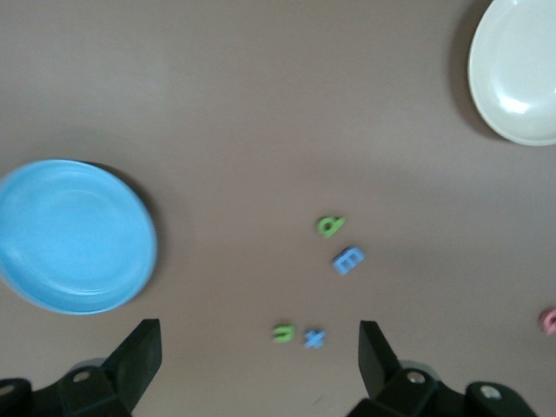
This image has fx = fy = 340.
Query: How should I move, left or right, to get my gripper in line with the blue plate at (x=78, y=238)?
Result: left
Query: Would a move to the left bring the gripper in line with the green p-like letter at (x=328, y=225)?
Result: No
Query: Determine if the end effector, advanced 0.1 m along its pointing direction, would still be short of the green p-like letter at (x=328, y=225).
Result: Yes
Query: I need the approach-axis distance from the fingertips to the blue plate. In meters, please.
Result: 0.266
